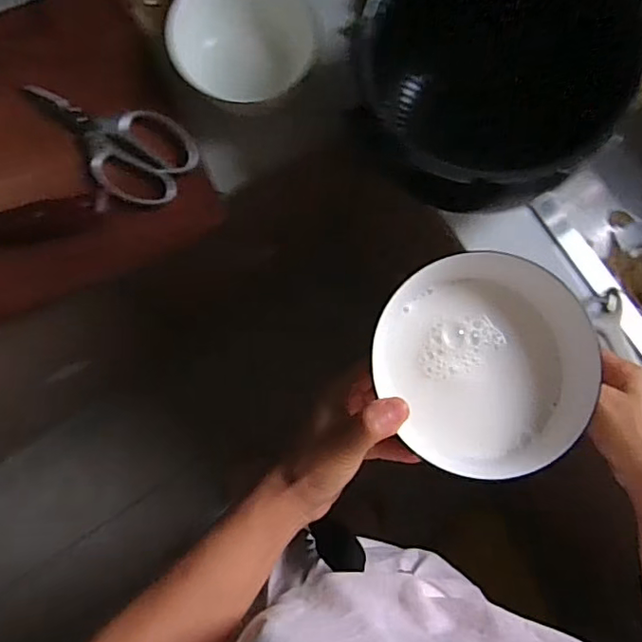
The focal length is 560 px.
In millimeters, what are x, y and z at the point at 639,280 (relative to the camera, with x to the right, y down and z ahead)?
(477, -61, 837)

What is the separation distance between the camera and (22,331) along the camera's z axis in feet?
3.915

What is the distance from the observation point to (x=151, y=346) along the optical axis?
1294mm

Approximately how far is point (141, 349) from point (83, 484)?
0.329m

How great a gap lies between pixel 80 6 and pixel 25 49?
72 mm

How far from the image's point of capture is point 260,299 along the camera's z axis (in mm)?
1339

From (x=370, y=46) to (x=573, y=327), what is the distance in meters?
0.291

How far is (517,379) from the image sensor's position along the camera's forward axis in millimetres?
362

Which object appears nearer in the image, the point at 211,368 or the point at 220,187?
the point at 220,187

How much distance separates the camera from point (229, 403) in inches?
52.59

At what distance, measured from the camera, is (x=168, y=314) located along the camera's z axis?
4.261 feet

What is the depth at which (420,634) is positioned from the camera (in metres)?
0.327

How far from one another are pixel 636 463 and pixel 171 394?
108.6cm

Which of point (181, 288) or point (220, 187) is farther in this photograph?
point (181, 288)

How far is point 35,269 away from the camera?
0.558m

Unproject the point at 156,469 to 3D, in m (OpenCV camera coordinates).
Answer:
(-0.380, 0.346, 1.299)

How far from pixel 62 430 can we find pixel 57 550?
0.268 m

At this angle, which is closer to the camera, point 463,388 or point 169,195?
point 463,388

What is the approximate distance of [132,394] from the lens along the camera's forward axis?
1.284 m

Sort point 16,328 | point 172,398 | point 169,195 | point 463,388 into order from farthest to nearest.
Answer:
point 172,398
point 16,328
point 169,195
point 463,388

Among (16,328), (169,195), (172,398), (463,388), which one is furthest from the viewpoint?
(172,398)

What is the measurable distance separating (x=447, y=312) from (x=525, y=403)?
0.077 meters

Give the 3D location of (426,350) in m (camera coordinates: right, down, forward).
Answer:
(0.068, 0.019, 0.361)
